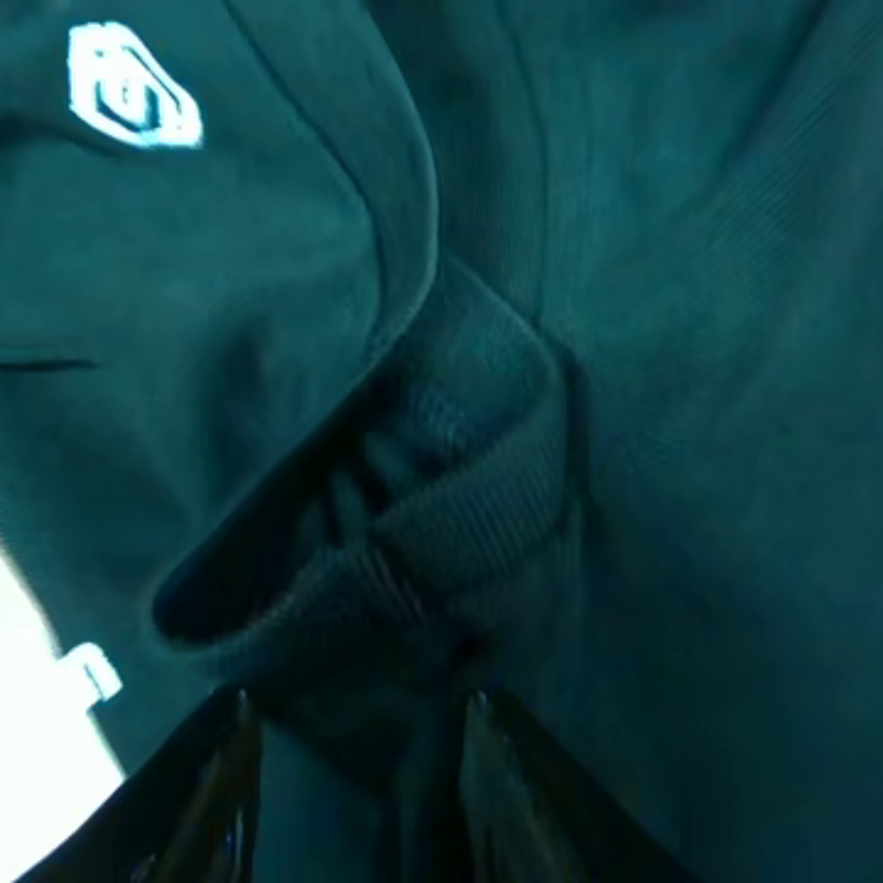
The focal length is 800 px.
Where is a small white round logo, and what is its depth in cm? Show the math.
Position in the image: (131, 99)
Endpoints: (69, 85), (177, 85)
Size in pixels = 177 − 69 = 108 px
True size ≈ 1.6 cm
Depth = focal length × true size / size in pixels = 800 × 1.6 / 108 = 11.9 cm
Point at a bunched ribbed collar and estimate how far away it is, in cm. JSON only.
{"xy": [425, 491], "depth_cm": 11.5}
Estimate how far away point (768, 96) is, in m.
0.129
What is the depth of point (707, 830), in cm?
11.4
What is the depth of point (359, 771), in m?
0.108
